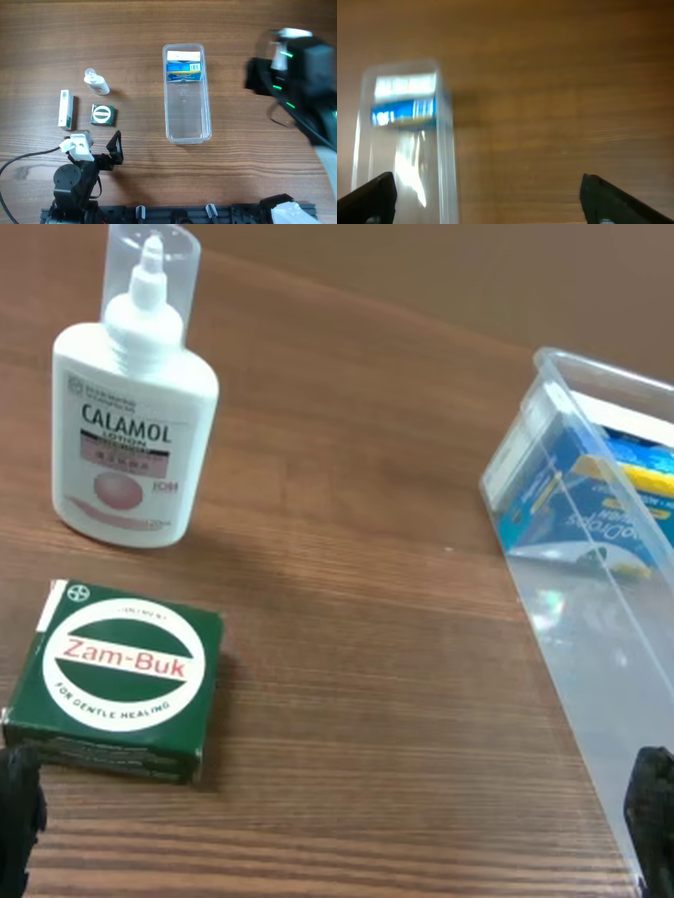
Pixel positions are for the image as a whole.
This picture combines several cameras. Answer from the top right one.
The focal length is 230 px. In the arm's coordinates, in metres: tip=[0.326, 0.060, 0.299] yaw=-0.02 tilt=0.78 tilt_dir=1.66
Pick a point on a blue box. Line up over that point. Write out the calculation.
Blue box: pixel (404, 104)
Going straight down, the gripper lands at: (516, 182)
Error right in the picture ≈ -0.175 m
Error up in the picture ≈ 0.121 m
Picture right, in the arm's axes = (cos(yaw), sin(yaw)) = (cos(-0.02), sin(-0.02)) = (1.000, -0.020)
Picture up, in the arm's axes = (-sin(yaw), cos(yaw)) = (0.020, 1.000)
Move = error right * picture right + error up * picture up = -0.175 * (1.000, -0.020) + 0.121 * (0.020, 1.000) = (-0.173, 0.124) m
New position = tip + move = (0.326, 0.060) + (-0.173, 0.124) = (0.153, 0.184) m
Distance to move = sqrt((-0.173)^2 + 0.124^2) = 0.213 m
Lined up before the move (within 0.02 m)? 0.213 >= 0.02, so no
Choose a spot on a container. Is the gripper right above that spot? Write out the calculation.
Container: pixel (404, 164)
Going straight down, the gripper lands at: (516, 182)
Error right in the picture ≈ -0.206 m
Error up in the picture ≈ 0.032 m
Picture right, in the arm's axes = (cos(yaw), sin(yaw)) = (cos(-0.02), sin(-0.02)) = (1.000, -0.020)
Picture up, in the arm's axes = (-sin(yaw), cos(yaw)) = (0.020, 1.000)
Move = error right * picture right + error up * picture up = -0.206 * (1.000, -0.020) + 0.032 * (0.020, 1.000) = (-0.205, 0.036) m
New position = tip + move = (0.326, 0.060) + (-0.205, 0.036) = (0.121, 0.096) m
Distance to move = sqrt((-0.205)^2 + 0.036^2) = 0.208 m
Lined up (within 0.02 m)? 0.208 >= 0.02, so no
